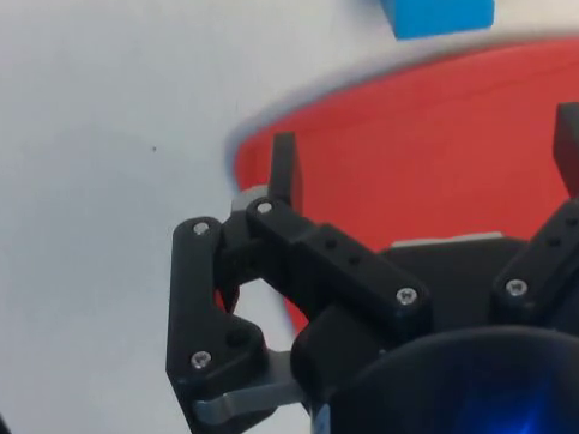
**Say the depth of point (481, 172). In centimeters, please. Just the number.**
47.0

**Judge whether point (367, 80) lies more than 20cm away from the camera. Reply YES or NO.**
YES

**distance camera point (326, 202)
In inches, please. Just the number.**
18.8

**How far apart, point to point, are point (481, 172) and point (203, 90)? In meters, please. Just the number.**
0.185

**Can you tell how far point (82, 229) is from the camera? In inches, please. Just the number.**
19.1

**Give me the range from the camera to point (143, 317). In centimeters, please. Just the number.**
53.9

